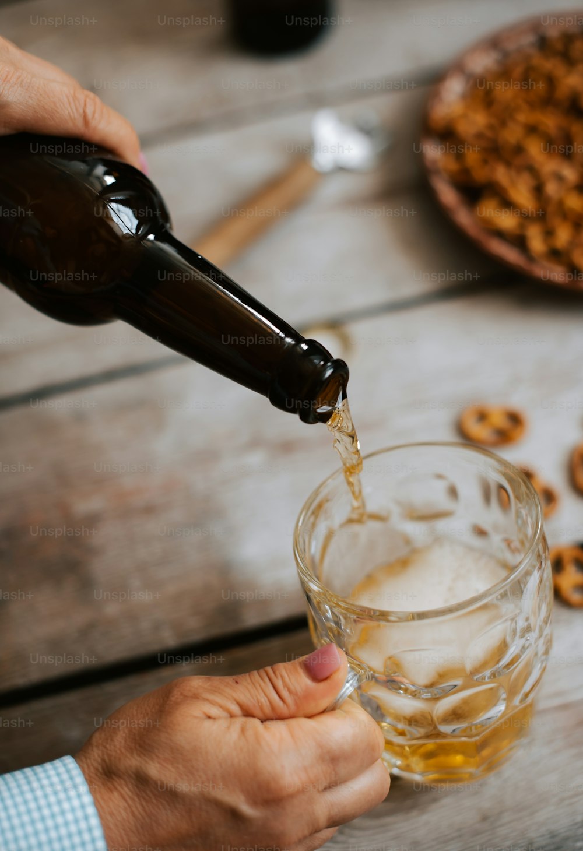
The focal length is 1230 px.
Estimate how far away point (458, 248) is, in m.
0.668
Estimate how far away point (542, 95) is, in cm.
69.5
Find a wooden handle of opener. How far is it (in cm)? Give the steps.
Pixel: (258, 214)
Opposite edges: (203, 256), (312, 168)
Size in pixels = √((312 - 203)² + (256 - 168)²) = 140 px
Real size ≈ 7.9 cm
Distance from the camera = focal length · real size / size in pixels = 1230 · 7.9 / 140 = 69.4 cm
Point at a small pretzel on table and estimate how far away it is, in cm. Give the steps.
Pixel: (492, 425)
Opposite edges: (460, 423), (525, 426)
Size in pixels = √((525 - 460)² + (426 - 423)²) = 65 px
Real size ≈ 3.0 cm
Distance from the camera = focal length · real size / size in pixels = 1230 · 3.0 / 65 = 56.8 cm
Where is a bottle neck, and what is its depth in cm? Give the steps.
Pixel: (225, 327)
Opposite edges: (130, 264), (336, 403)
Size in pixels = √((336 - 130)² + (403 - 264)²) = 249 px
Real size ≈ 8.6 cm
Distance from the camera = focal length · real size / size in pixels = 1230 · 8.6 / 249 = 42.5 cm
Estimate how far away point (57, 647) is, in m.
0.517
